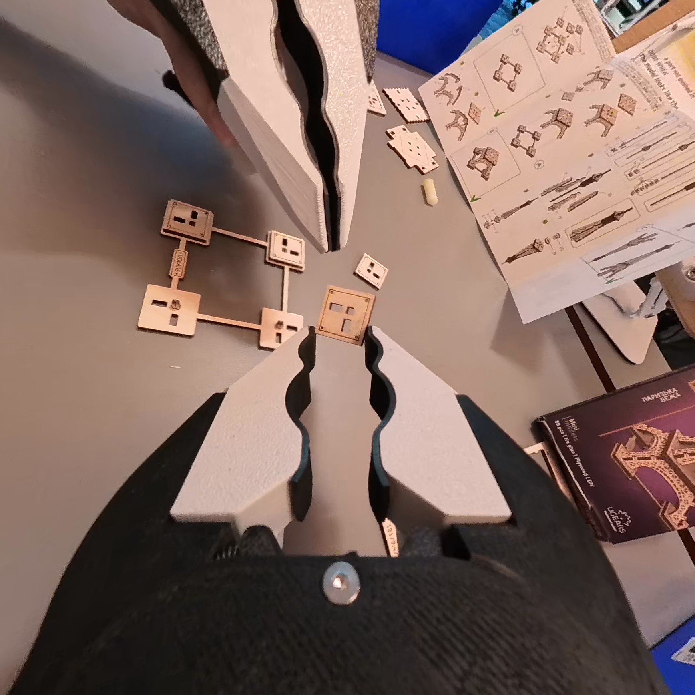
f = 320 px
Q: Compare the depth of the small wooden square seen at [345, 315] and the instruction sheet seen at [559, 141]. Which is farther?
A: instruction sheet
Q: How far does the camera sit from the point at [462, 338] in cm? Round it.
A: 26
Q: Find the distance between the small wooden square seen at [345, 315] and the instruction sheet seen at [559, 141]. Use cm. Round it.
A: 32
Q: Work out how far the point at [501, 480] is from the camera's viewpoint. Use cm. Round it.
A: 7
